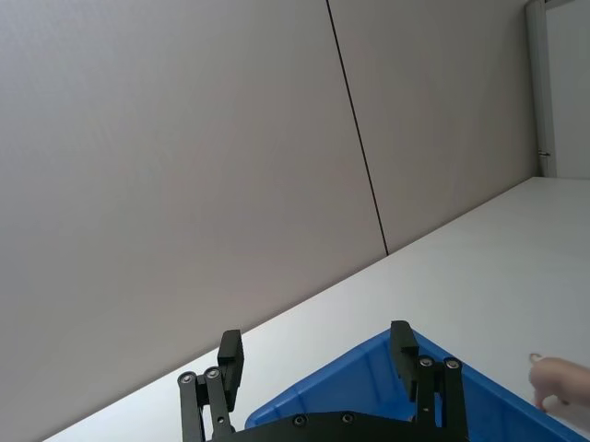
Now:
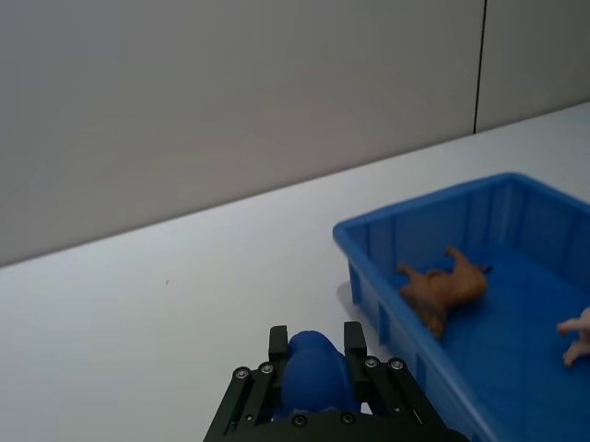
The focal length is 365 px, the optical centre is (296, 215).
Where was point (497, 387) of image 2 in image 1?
out of view
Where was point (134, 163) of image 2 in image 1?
[64, 364]
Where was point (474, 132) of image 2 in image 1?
[387, 253]
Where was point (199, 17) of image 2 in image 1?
[115, 224]
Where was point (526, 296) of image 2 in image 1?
out of view
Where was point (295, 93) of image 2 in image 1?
[215, 263]
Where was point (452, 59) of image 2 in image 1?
[349, 202]
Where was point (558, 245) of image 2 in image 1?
hidden
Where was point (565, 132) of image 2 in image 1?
[460, 242]
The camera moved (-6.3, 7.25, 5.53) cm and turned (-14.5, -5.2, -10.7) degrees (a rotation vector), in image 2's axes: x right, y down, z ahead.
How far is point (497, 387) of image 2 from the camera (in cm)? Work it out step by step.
In image 1: out of view, so can't triangulate
Depth by eye: about 22.0 cm
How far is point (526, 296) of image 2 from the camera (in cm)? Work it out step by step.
In image 1: out of view, so can't triangulate
Depth by eye: about 27.4 cm
